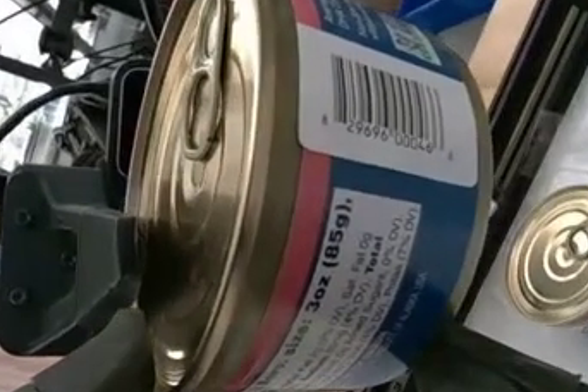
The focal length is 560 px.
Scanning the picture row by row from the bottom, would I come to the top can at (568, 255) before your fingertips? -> No.
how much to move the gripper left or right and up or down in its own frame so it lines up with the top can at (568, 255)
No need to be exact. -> 183 millimeters right; 66 millimeters down.
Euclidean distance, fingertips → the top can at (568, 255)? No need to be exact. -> Approximately 279 millimeters.
